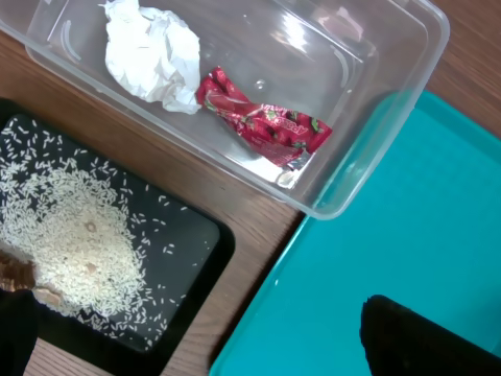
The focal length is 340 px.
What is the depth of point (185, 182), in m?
0.36
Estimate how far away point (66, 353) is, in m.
0.36
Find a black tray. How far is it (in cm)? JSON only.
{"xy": [187, 271], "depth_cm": 36.5}
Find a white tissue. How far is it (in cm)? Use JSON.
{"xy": [152, 52], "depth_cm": 30.4}
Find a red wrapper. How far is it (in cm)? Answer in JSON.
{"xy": [282, 132], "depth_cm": 30.8}
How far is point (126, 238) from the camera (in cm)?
35.6
